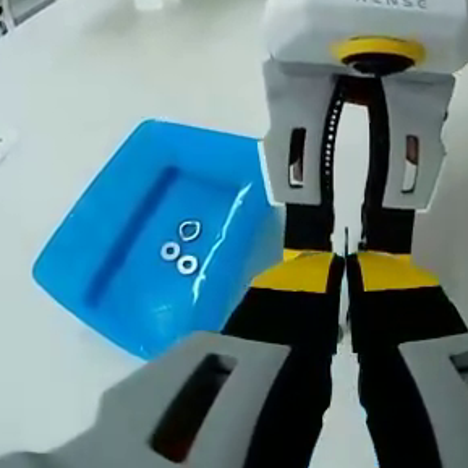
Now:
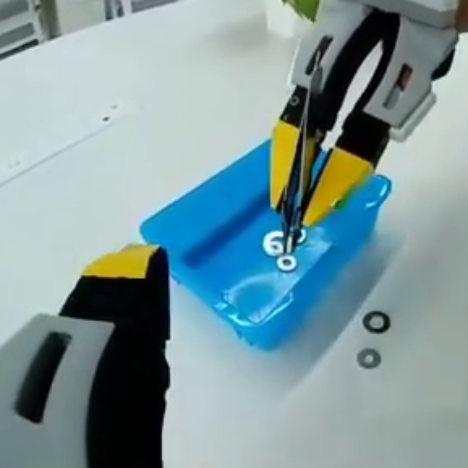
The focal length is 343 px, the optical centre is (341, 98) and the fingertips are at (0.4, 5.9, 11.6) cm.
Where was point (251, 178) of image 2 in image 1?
[126, 183]
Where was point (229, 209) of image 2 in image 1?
[116, 222]
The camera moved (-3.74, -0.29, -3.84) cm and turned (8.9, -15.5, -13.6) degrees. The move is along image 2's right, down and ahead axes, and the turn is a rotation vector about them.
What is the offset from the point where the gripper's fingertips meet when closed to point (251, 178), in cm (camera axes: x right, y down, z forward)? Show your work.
Same point in image 1: (126, 183)
Lens distortion: too large to triangulate
Depth ≈ 29.7 cm
Right of the camera ≈ -8.1 cm
Down from the camera ≈ 7.3 cm
From the fingertips = (right, down, depth) − fingertips = (-8.1, 7.3, 29.7) − (0.4, 5.9, 11.6) = (-8.5, 1.4, 18.1) cm
Would the fingertips close on that exact spot? no
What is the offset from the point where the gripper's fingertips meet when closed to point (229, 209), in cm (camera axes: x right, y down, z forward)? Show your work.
Same point in image 1: (116, 222)
Lens distortion: too large to triangulate
Depth ≈ 27.8 cm
Right of the camera ≈ -9.9 cm
Down from the camera ≈ 9.7 cm
From the fingertips = (right, down, depth) − fingertips = (-9.9, 9.7, 27.8) − (0.4, 5.9, 11.6) = (-10.3, 3.8, 16.2) cm
Would the fingertips close on that exact spot? no
